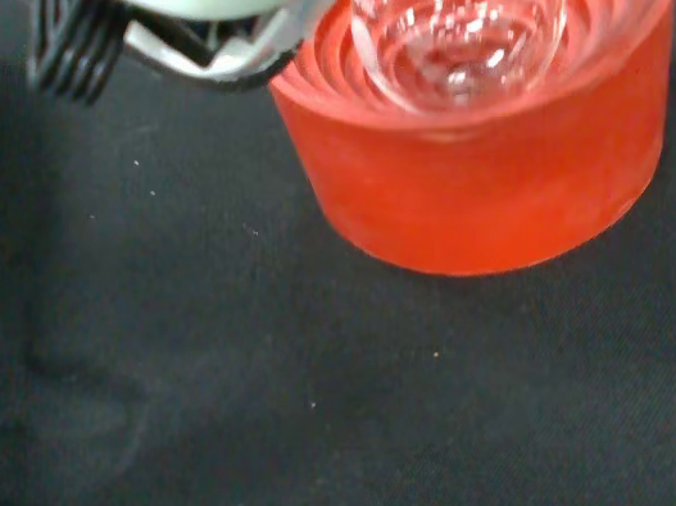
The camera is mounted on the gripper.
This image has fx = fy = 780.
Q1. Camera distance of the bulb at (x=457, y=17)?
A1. About 175 mm.

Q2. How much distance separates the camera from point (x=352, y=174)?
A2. About 169 mm.

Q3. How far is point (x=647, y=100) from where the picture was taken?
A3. About 164 mm.

